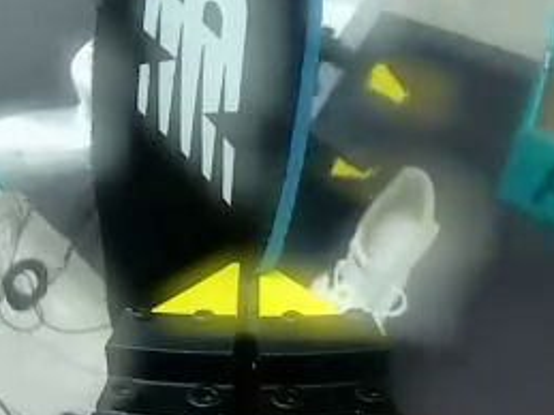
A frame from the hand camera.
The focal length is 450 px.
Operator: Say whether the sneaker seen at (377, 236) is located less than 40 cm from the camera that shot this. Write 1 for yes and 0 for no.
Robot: 0
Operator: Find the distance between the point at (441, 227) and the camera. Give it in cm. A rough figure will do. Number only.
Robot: 60
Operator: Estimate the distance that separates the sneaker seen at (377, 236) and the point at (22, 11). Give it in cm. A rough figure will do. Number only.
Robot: 111
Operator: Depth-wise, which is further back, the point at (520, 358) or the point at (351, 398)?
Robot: point at (520, 358)
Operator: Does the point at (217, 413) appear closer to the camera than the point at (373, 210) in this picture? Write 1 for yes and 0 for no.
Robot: 1
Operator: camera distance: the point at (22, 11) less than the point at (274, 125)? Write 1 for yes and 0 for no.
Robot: 0
